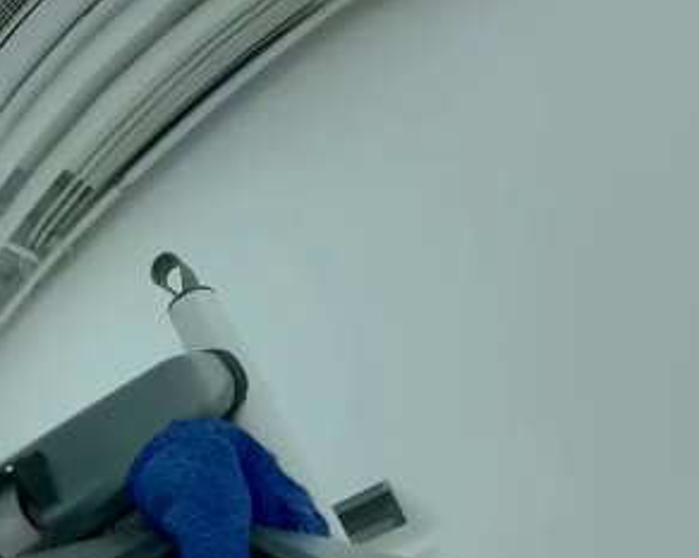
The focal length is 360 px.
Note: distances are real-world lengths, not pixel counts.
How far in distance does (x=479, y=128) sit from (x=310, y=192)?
1.677 feet

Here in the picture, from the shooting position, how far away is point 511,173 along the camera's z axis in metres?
0.954

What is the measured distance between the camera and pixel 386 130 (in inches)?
44.37

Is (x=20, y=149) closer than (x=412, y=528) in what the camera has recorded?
No

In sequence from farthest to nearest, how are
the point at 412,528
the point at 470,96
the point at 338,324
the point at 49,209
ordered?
1. the point at 49,209
2. the point at 470,96
3. the point at 338,324
4. the point at 412,528

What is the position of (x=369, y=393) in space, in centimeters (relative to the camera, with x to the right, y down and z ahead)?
(5.2, 24.9, 79.4)

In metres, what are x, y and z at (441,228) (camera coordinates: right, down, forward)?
(0.225, -0.123, 0.934)

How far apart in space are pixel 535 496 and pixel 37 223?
1.998 metres

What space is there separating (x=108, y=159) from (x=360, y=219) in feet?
3.784

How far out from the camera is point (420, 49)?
49.82 inches

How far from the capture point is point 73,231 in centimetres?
130.5

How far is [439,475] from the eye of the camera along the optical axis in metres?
0.684

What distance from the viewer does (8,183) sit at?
1.094 m

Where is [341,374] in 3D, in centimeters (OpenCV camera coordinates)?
(-1.3, 21.8, 83.1)

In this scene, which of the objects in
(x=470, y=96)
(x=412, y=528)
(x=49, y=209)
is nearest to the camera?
(x=412, y=528)

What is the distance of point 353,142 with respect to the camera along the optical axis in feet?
3.751

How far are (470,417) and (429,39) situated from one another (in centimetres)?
124.5

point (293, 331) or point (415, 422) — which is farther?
point (293, 331)

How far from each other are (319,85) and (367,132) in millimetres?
353

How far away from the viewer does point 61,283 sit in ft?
4.379

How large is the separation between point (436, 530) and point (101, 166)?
1.754 meters

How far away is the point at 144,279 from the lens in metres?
1.160

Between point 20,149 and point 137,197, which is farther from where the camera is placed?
point 137,197
